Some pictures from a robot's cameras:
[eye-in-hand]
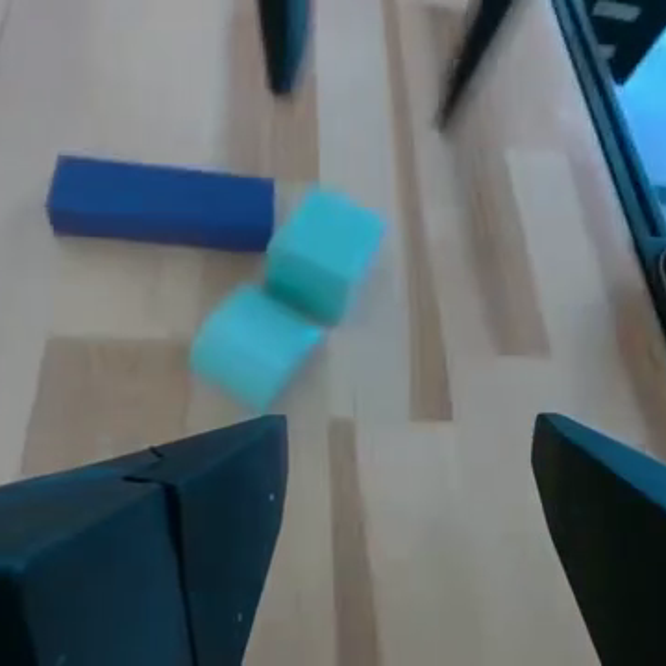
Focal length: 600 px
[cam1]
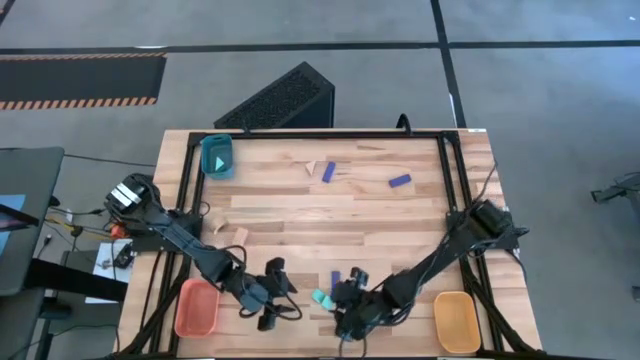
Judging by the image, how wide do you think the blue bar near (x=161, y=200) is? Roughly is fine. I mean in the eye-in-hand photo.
That'd be about 29 millimetres.
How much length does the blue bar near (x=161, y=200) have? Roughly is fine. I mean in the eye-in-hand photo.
Roughly 77 millimetres.
